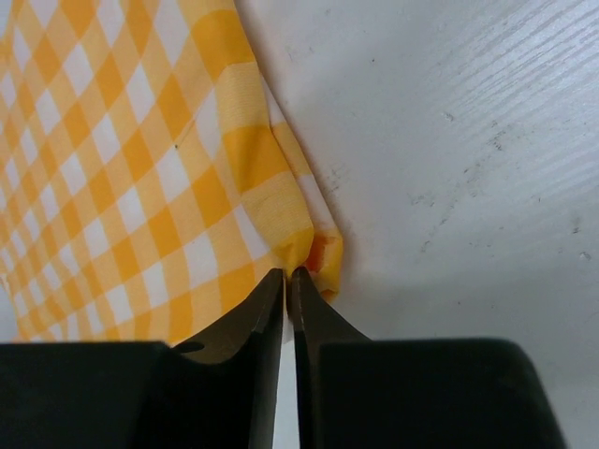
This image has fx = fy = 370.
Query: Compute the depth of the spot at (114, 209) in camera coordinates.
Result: 243 millimeters
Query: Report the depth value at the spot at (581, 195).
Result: 108 millimeters
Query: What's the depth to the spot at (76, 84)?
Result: 242 millimeters
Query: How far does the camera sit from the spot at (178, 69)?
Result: 176 millimeters
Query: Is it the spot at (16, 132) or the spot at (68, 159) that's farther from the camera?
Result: the spot at (16, 132)
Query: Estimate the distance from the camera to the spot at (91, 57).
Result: 226 millimeters
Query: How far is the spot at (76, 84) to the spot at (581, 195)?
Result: 281 millimeters
